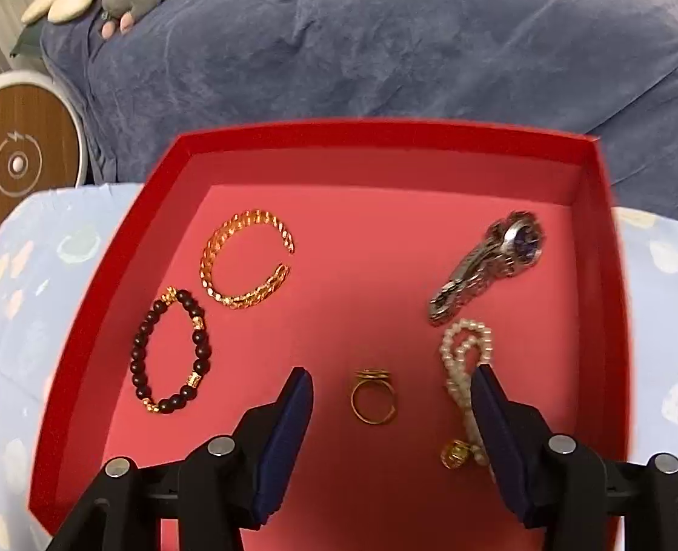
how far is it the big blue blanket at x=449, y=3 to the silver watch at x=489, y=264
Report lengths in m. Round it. It comes to 0.50 metres.
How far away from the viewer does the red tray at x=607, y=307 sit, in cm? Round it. 11 centimetres.
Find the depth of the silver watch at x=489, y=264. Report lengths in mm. It's about 160 millimetres away.
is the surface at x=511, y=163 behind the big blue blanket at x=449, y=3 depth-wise No
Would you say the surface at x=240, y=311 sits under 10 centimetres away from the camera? No
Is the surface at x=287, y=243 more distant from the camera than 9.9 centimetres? Yes
